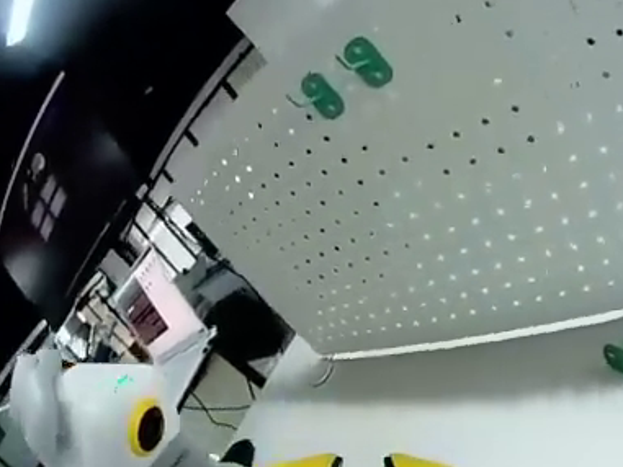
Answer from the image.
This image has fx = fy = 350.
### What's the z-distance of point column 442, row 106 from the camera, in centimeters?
23.7 centimeters

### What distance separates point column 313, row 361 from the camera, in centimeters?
57.3 centimeters

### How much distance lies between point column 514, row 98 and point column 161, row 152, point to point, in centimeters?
547.7 centimeters

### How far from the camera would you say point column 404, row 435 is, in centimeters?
31.4 centimeters

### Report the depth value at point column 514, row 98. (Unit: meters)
0.203 meters

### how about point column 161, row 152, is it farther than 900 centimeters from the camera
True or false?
false

